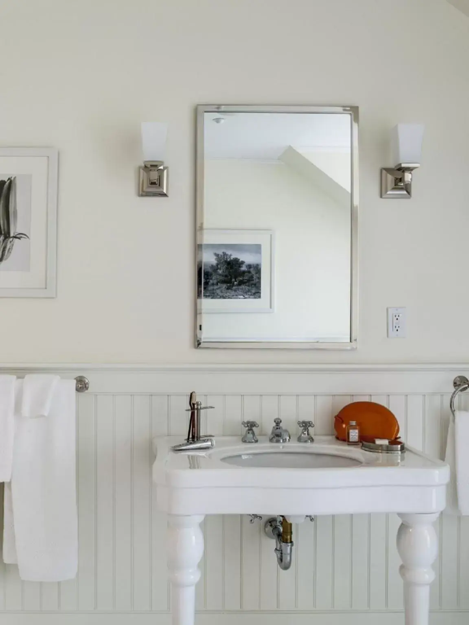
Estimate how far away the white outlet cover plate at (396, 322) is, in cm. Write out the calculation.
Edges: (396, 307), (396, 338)
Real span ≈ 10.0 cm
Span in pixels = 338 − 307 = 31 px
Focal length ≈ 610 px
Distance = focal length × real span / span in pixels = 610 × 10.0 / 31 = 196.8 cm
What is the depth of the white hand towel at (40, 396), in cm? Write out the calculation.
Edges: (39, 374), (39, 417)
Real span ≈ 12.7 cm
Span in pixels = 417 − 374 = 43 px
Distance = focal length × real span / span in pixels = 610 × 12.7 / 43 = 180.2 cm
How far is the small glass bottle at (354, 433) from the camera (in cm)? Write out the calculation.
Edges: (353, 420), (353, 445)
Real span ≈ 7.4 cm
Span in pixels = 445 − 420 = 25 px
Distance = focal length × real span / span in pixels = 610 × 7.4 / 25 = 180.6 cm
